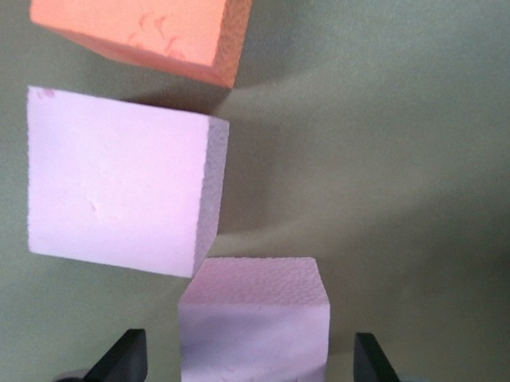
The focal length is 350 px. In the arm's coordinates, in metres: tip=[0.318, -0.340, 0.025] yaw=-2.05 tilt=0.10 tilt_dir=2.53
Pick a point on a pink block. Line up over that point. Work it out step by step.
Pink block: at (127, 176)
Spot straight below the gripper: (250, 350)
Offset right in the picture ≈ -0.039 m
Offset up in the picture ≈ 0.083 m
Picture right, in the arm's axes = (cos(yaw), sin(yaw)) = (cos(-2.05), sin(-2.05)) = (-0.461, -0.887)
Picture up, in the arm's axes = (-sin(yaw), cos(yaw)) = (0.887, -0.461)
Move = offset right × picture right + offset up × picture up = -0.039 × (-0.461, -0.887) + 0.083 × (0.887, -0.461) = (0.092, -0.004) m
Target = tip + move = (0.318, -0.340) + (0.092, -0.004) = (0.410, -0.344) m
Distance to move = √(0.092² + (-0.004)²) = 0.092 m
Lined up already (within 0.02 m)? 0.092 ≥ 0.02, so no
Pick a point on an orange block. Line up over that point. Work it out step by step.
Orange block: at (183, 35)
Spot straight below the gripper: (250, 350)
Offset right in the picture ≈ -0.016 m
Offset up in the picture ≈ 0.129 m
Picture right, in the arm's axes = (cos(yaw), sin(yaw)) = (cos(-2.05), sin(-2.05)) = (-0.461, -0.887)
Picture up, in the arm's axes = (-sin(yaw), cos(yaw)) = (0.887, -0.461)
Move = offset right × picture right + offset up × picture up = -0.016 × (-0.461, -0.887) + 0.129 × (0.887, -0.461) = (0.122, -0.045) m
Target = tip + move = (0.318, -0.340) + (0.122, -0.045) = (0.440, -0.385) m
Distance to move = √(0.122² + (-0.045)²) = 0.130 m
Lined up already (within 0.02 m)? 0.130 ≥ 0.02, so no
